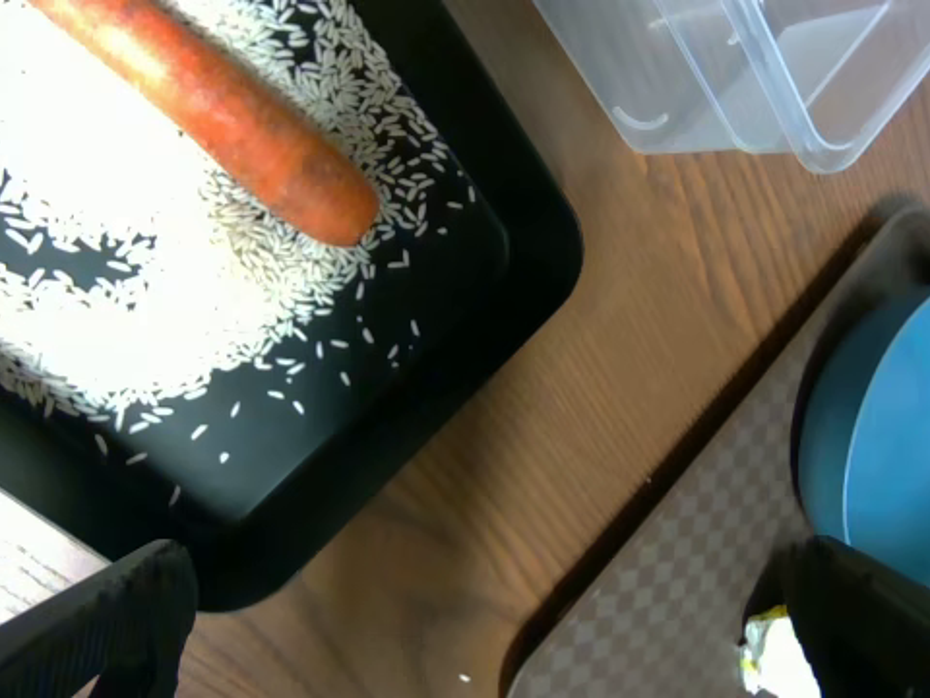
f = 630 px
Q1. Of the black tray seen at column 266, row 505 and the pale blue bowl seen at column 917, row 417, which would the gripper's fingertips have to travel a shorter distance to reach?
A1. black tray

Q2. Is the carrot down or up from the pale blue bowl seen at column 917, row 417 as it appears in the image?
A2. up

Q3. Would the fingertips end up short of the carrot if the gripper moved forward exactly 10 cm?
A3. Yes

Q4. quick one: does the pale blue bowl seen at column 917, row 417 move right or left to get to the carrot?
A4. left

